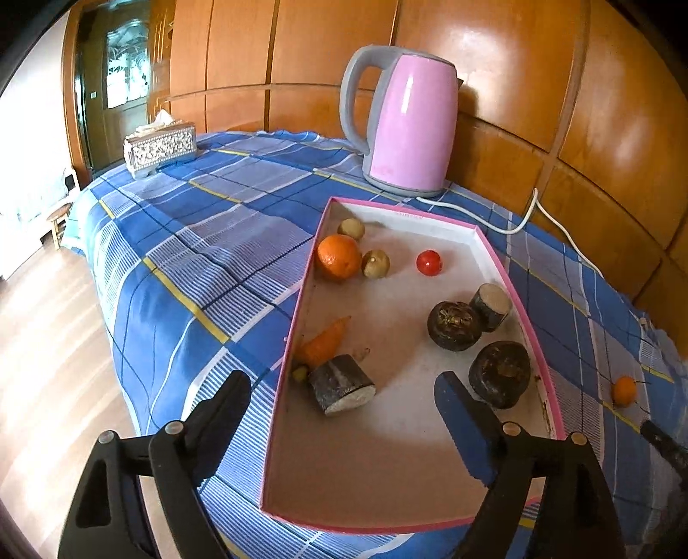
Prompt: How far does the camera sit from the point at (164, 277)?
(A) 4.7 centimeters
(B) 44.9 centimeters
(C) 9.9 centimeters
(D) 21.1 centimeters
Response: D

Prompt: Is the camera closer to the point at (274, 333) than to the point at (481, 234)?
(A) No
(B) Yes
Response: B

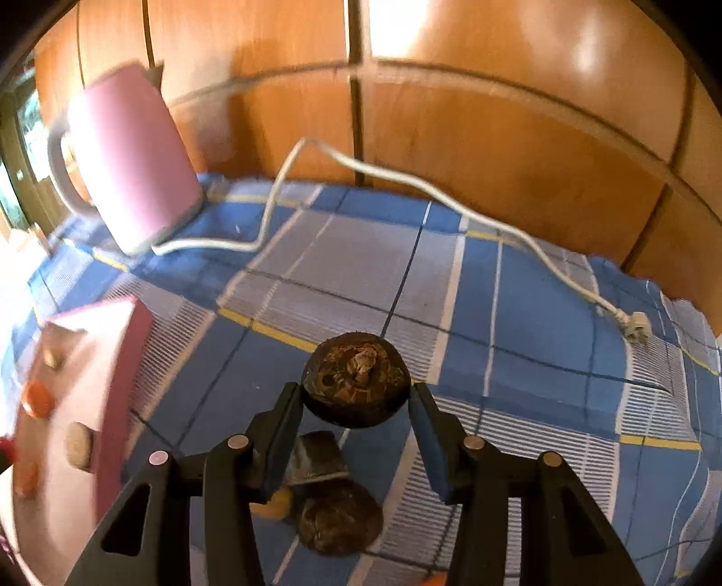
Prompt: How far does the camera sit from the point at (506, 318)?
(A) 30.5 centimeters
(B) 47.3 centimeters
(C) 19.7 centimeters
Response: C

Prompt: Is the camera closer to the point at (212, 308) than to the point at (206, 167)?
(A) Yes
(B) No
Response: A

